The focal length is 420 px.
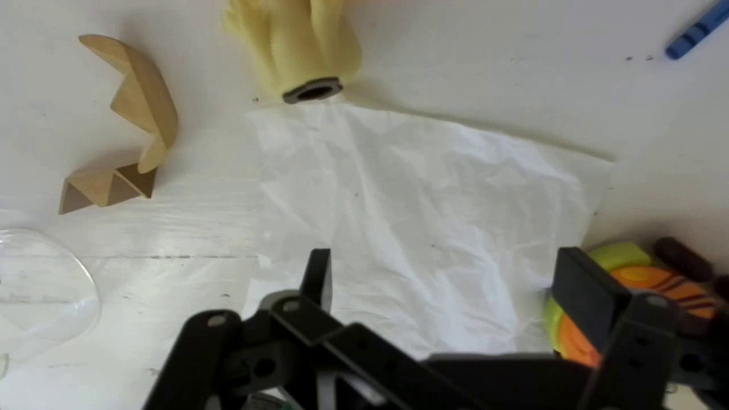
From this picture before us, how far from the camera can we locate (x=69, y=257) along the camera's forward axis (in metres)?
0.29

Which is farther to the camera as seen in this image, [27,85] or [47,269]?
[47,269]

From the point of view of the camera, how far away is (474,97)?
22.1cm

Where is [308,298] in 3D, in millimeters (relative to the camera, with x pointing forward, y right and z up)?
(119, -17, -26)

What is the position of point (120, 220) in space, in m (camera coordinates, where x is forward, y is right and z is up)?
(0.274, -0.161, -0.009)

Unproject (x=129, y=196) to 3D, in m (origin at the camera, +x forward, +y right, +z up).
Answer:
(0.255, -0.145, 0.007)

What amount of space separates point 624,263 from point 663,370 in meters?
0.15

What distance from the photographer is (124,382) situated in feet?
1.08

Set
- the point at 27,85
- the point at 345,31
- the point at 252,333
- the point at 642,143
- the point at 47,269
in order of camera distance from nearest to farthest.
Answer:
the point at 252,333, the point at 345,31, the point at 642,143, the point at 27,85, the point at 47,269

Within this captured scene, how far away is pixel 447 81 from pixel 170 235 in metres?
0.20

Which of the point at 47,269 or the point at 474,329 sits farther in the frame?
the point at 47,269

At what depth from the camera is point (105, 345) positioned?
0.32 metres

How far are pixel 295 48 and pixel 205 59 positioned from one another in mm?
79

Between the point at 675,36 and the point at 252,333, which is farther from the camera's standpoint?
the point at 675,36

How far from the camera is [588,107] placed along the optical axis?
0.22 meters

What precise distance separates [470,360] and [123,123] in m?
0.24

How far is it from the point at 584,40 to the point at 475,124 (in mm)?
64

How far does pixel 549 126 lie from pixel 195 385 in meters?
0.21

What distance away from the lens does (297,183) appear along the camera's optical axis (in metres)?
0.25

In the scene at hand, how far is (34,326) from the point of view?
319 mm

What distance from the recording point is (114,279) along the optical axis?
29.2cm

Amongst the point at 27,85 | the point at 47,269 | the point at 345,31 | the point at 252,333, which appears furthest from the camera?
the point at 47,269

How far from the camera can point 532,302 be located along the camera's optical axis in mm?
257
